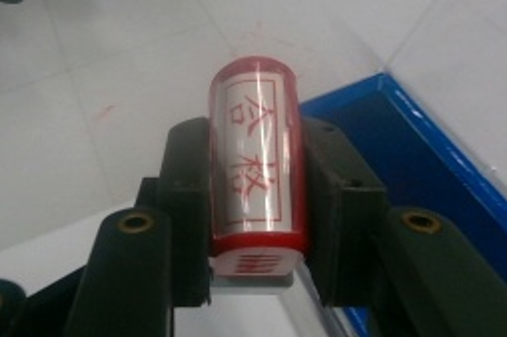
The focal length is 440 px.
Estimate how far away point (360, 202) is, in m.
0.073
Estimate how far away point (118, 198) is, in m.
0.203
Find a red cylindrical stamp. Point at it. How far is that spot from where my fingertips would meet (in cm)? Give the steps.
Where the fingertips would meet: pixel (247, 154), depth ≈ 11.2 cm
Red cylindrical stamp: pixel (258, 232), depth ≈ 8.1 cm
Ahead = object depth - fingertip depth = 8.1 - 11.2 = -3.1 cm
Right of the fingertips ≈ 0.0 cm
Down from the fingertips ≈ 1.3 cm
Straight-line distance = √(ahead² + right² + down²) = √((-3.1)² + 0.0² + 1.3²) = 3.4 cm
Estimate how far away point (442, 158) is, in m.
0.188
